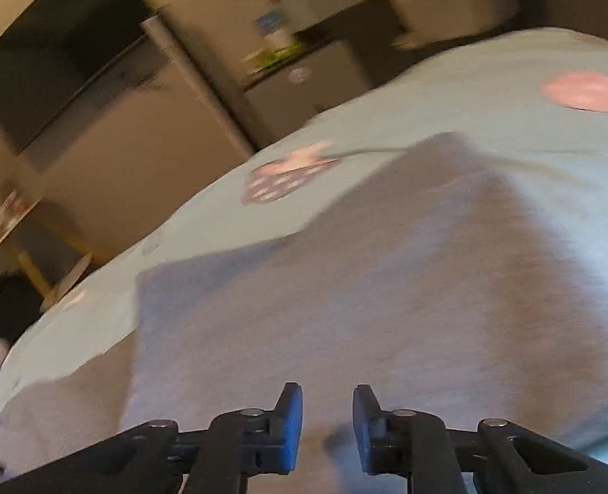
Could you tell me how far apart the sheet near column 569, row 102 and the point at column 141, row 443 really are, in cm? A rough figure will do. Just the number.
42
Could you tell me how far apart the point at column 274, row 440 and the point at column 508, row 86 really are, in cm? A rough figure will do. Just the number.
46
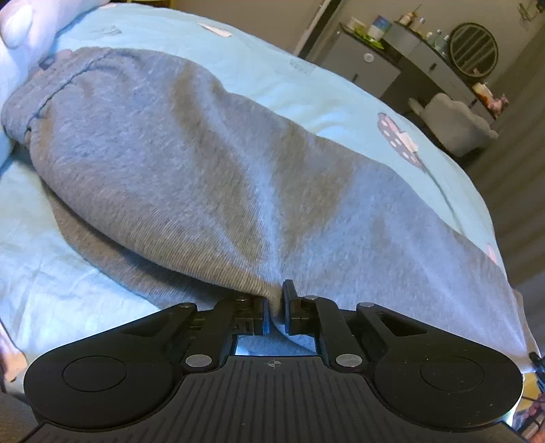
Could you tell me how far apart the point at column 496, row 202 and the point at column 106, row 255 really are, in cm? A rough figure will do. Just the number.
163
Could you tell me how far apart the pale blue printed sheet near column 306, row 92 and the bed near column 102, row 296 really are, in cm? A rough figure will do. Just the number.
39
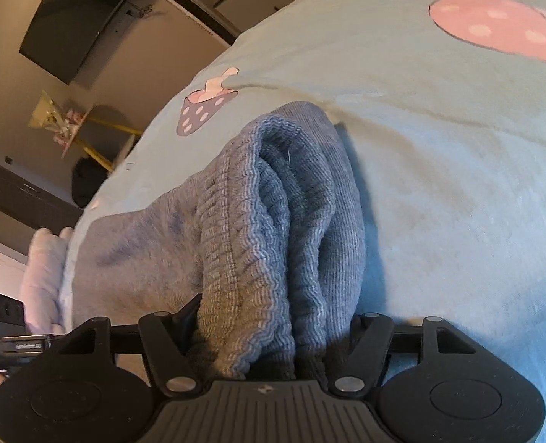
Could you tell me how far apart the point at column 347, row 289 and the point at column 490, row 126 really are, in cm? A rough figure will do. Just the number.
11
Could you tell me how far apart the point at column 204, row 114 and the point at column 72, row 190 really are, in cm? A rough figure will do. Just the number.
227
